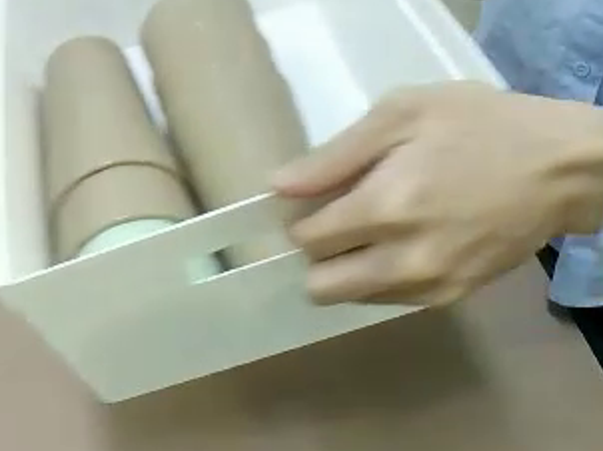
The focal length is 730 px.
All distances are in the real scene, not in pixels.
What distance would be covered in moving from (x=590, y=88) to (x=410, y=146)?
0.889 feet

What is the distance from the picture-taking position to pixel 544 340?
0.496m

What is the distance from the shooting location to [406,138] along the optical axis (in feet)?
0.916

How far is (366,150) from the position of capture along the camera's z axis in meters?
0.282

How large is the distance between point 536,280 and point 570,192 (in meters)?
0.266

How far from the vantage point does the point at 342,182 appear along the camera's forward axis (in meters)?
0.289

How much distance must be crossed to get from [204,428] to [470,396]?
0.188 metres

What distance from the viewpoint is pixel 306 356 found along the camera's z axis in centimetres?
52.2

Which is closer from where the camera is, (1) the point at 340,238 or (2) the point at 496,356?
(1) the point at 340,238

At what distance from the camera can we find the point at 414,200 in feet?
0.880

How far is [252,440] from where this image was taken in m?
0.487

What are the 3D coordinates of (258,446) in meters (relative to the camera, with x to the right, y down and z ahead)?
(-0.029, 0.151, 0.483)

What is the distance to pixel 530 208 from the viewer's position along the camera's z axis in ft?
0.913

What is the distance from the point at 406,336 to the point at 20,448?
306 millimetres

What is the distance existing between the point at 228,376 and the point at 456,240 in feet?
0.952

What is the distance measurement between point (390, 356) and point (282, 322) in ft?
0.538

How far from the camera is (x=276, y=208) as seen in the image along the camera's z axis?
0.309 metres

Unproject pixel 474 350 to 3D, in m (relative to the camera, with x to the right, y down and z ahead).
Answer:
(0.123, 0.087, 0.502)

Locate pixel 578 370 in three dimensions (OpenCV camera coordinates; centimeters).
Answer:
(19.4, 9.8, 47.6)

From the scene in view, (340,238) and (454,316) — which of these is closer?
(340,238)
